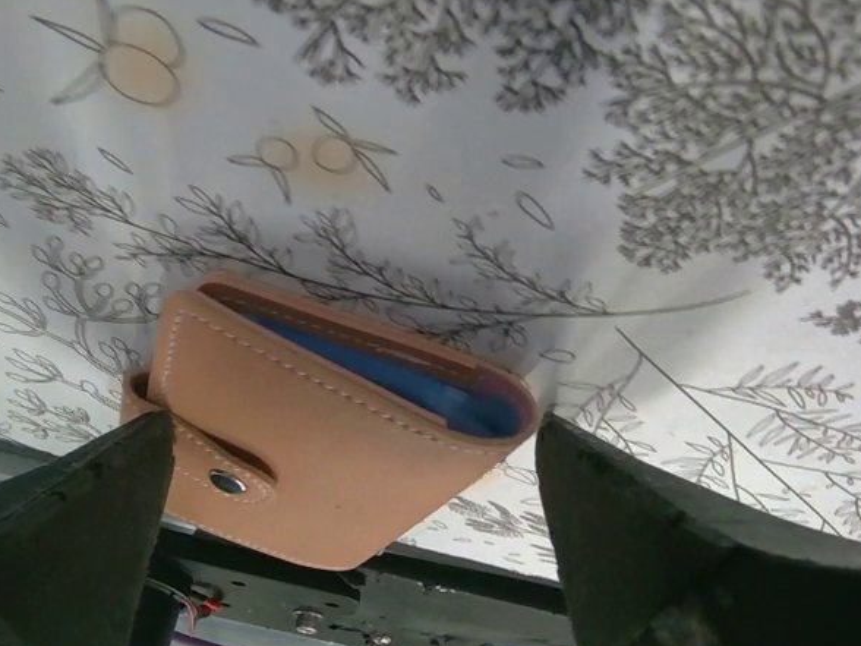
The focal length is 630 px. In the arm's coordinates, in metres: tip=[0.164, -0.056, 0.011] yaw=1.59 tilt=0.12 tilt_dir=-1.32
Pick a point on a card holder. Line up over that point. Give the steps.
Card holder: pixel (322, 460)
Going straight down, the gripper lands at: (349, 422)
Offset right in the image ≈ -0.005 m
Offset up in the image ≈ 0.000 m
Image right, in the arm's axes = (cos(yaw), sin(yaw)) = (cos(1.59), sin(1.59)) = (-0.019, 1.000)
Image up, in the arm's axes = (-sin(yaw), cos(yaw)) = (-1.000, -0.019)
Move = offset right · image right + offset up · image up = -0.005 · (-0.019, 1.000) + 0.000 · (-1.000, -0.019) = (0.000, -0.005) m
Target = tip + move = (0.164, -0.056) + (0.000, -0.005) = (0.164, -0.061) m
Distance to move = √(0.000² + (-0.005)²) = 0.005 m
Lined up to begin with (within 0.02 m)? 0.005 < 0.02, so yes
